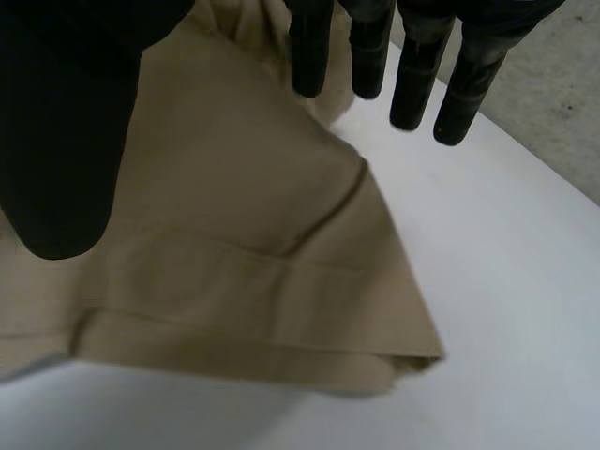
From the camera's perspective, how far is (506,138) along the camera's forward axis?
0.57 metres

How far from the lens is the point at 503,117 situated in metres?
0.60

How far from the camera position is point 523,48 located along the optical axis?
55.4 cm

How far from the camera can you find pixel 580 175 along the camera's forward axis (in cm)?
54.9

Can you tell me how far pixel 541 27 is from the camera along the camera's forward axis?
0.53 m

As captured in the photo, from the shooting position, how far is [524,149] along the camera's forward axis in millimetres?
568

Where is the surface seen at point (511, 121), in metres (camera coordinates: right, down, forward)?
(0.346, -0.162, 0.590)

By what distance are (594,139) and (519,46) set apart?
0.576 feet

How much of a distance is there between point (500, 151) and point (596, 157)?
0.466ft

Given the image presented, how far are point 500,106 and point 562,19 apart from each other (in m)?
0.13

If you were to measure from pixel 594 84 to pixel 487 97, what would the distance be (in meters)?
0.14

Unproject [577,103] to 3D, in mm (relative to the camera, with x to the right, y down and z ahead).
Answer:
(406, -171, 529)

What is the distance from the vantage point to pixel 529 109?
0.57 m

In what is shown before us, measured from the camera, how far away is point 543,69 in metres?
0.55
